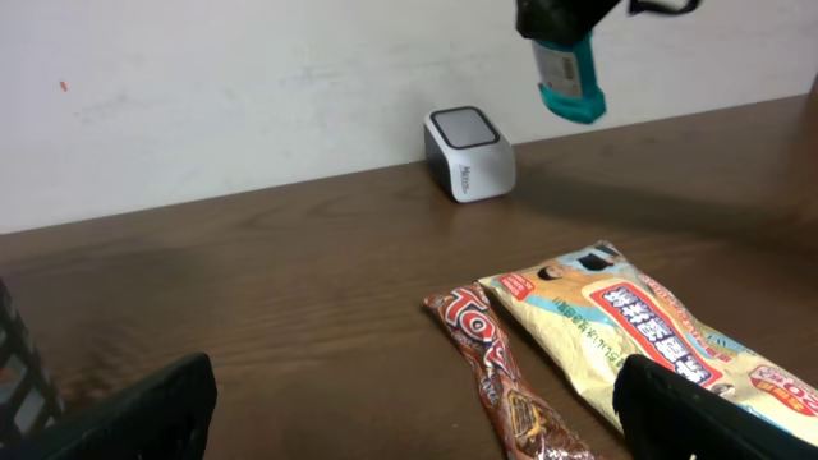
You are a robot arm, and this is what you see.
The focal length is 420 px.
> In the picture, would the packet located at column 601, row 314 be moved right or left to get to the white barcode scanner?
left
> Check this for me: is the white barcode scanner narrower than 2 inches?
no
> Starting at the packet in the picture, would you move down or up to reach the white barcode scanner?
up
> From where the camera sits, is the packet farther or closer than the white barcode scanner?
closer
